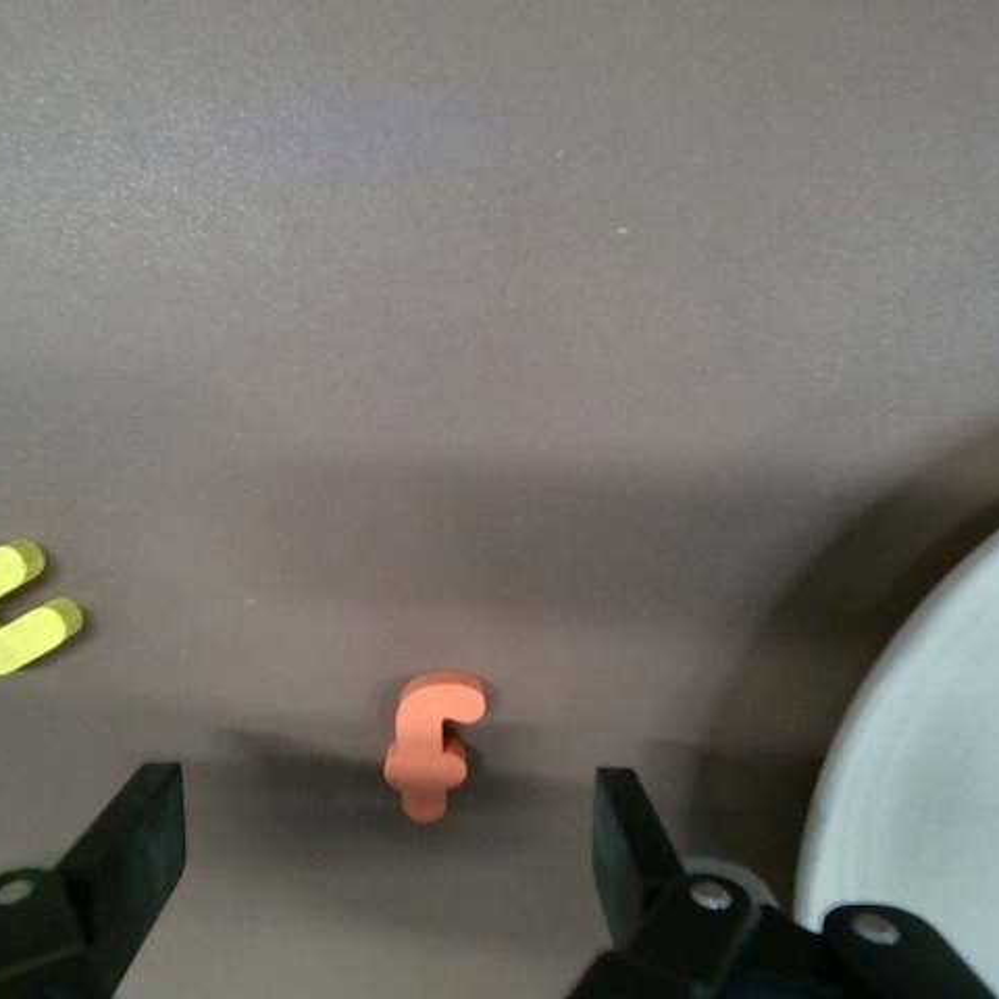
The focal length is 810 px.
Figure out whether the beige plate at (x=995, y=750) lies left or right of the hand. Right
